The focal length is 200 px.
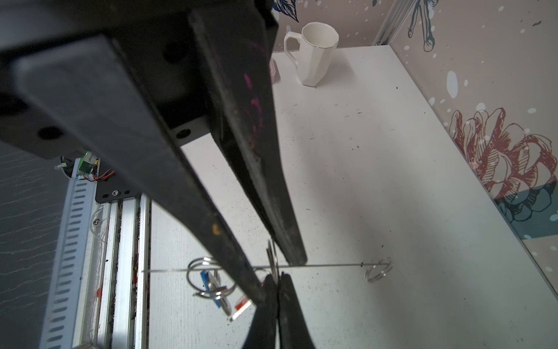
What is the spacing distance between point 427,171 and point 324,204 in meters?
0.27

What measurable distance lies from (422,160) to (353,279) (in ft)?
1.03

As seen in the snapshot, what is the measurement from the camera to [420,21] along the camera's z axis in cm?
56.5

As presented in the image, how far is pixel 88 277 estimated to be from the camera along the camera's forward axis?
30.5 centimetres

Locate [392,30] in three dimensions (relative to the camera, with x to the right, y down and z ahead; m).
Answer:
(0.375, -0.434, 0.643)

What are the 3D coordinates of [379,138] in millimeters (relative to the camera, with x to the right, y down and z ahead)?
(248, -76, 478)

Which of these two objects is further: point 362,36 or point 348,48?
point 362,36

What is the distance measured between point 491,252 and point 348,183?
0.998ft

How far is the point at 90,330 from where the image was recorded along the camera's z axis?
281 mm

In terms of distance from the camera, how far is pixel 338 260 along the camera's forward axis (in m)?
0.35

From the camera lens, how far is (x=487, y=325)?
1.103ft

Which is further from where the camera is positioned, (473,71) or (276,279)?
(473,71)

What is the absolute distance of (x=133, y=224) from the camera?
0.34m

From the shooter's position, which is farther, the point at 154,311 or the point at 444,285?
the point at 444,285

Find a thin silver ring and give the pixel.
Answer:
(272,253)

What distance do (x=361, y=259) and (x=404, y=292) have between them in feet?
0.28

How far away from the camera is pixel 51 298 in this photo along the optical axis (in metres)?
0.29

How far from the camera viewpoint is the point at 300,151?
0.44 m
